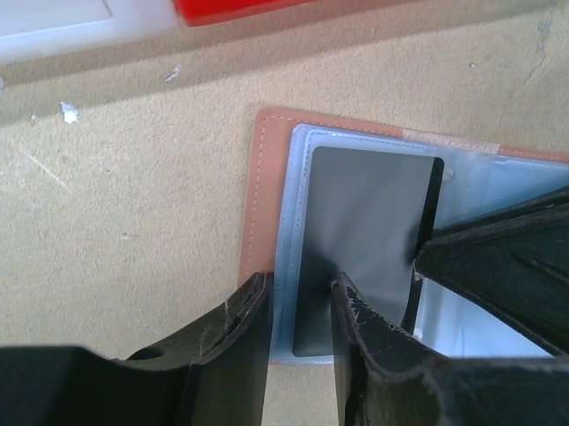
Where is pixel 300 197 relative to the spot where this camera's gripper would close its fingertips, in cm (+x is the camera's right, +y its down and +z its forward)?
(-0.1, -3.2, 0.2)

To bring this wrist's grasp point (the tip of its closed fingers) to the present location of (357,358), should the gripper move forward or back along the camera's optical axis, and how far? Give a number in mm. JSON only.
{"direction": "back", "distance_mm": 80}

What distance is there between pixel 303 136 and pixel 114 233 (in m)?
0.079

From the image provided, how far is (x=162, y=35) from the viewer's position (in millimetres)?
135

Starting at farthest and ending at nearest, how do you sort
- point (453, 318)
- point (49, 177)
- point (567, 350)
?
point (453, 318) → point (49, 177) → point (567, 350)

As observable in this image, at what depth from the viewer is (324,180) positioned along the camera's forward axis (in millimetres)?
149

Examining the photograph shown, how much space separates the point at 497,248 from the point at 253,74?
10.7 centimetres

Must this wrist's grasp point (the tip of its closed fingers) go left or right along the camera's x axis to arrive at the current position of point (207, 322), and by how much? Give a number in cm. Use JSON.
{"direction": "left", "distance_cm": 2.5}

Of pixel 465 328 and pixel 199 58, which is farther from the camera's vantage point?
pixel 465 328

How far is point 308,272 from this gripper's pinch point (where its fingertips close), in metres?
0.008

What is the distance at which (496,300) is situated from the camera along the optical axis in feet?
0.420

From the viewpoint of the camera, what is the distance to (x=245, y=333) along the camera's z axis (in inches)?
3.46

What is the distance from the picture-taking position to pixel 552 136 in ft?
0.528

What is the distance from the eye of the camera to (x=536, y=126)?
159mm

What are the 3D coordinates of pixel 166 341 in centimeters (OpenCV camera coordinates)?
(-2.5, 2.7, 8.3)

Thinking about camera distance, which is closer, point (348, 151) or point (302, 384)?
point (348, 151)

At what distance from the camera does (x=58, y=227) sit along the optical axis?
143 mm

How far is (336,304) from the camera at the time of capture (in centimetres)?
11.0

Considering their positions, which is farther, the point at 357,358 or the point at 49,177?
the point at 49,177

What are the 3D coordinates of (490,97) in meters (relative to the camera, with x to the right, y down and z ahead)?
(0.087, -0.049, 0.154)

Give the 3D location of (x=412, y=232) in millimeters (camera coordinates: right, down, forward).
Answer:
(55, 8, 157)

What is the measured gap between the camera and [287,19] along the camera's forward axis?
0.138m

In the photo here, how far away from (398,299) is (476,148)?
74 mm

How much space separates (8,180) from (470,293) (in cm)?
16.6

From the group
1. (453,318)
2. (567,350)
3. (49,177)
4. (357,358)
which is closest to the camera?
(357,358)
